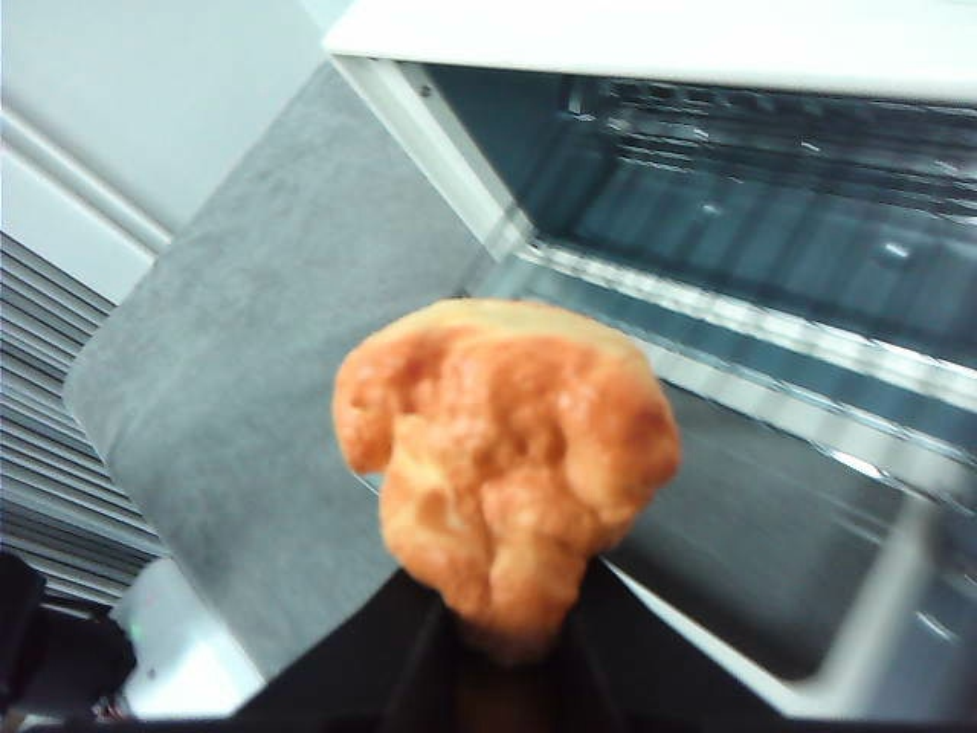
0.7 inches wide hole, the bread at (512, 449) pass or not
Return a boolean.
false
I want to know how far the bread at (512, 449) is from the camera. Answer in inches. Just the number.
3.3
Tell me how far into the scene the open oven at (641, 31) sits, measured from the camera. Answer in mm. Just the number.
207
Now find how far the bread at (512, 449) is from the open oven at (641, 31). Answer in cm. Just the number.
17.1
